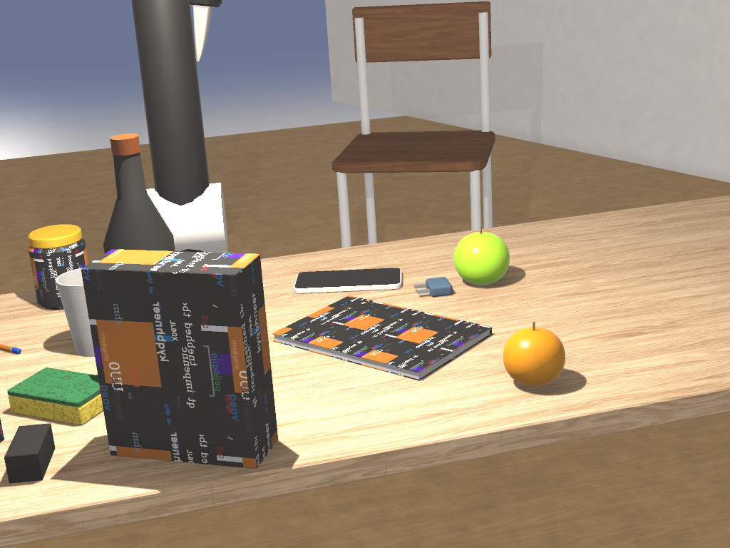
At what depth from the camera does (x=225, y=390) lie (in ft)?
3.297

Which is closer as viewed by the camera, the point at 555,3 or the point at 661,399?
the point at 661,399

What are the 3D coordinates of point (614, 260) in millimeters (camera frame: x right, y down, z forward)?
(370, -20, 1544)

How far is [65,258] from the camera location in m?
1.465

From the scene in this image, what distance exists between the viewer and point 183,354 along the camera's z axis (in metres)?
1.005

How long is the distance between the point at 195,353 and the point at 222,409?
6.1 cm

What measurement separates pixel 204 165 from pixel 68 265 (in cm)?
26.9

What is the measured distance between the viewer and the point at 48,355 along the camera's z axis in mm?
1332

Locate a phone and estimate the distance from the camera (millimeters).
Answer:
(348, 280), 1508 millimeters

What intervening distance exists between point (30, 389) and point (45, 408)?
3.4 centimetres

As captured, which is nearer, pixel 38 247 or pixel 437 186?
pixel 38 247

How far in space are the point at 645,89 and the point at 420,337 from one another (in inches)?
137.37

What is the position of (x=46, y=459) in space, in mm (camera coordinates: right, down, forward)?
(-321, 187, 1053)

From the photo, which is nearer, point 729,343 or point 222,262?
point 222,262

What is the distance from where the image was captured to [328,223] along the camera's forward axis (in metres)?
4.015

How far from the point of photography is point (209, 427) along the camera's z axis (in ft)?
3.362

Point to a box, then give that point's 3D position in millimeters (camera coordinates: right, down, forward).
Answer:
[182,355], at (-176, 79, 1005)

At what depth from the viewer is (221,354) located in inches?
39.07

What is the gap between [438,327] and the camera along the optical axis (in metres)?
1.312
